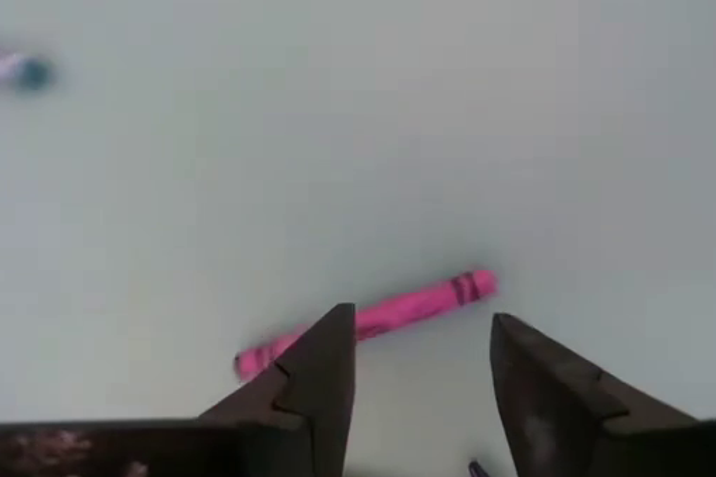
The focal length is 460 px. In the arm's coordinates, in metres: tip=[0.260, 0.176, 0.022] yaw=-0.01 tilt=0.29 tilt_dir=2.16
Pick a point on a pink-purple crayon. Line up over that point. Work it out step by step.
Pink-purple crayon: at (365, 322)
Spot straight below the gripper: (427, 319)
Error right in the picture ≈ -0.017 m
Error up in the picture ≈ -0.001 m
Picture right, in the arm's axes = (cos(yaw), sin(yaw)) = (cos(-0.01), sin(-0.01)) = (1.000, -0.010)
Picture up, in the arm's axes = (-sin(yaw), cos(yaw)) = (0.010, 1.000)
Move = error right × picture right + error up × picture up = -0.017 × (1.000, -0.010) + (-0.001) × (0.010, 1.000) = (-0.017, -0.001) m
Target = tip + move = (0.260, 0.176) + (-0.017, -0.001) = (0.243, 0.175) m
Length of the move = √((-0.017)² + (-0.001)²) = 0.017 m
Lined up already (within 0.02 m)? 0.017 < 0.02, so yes
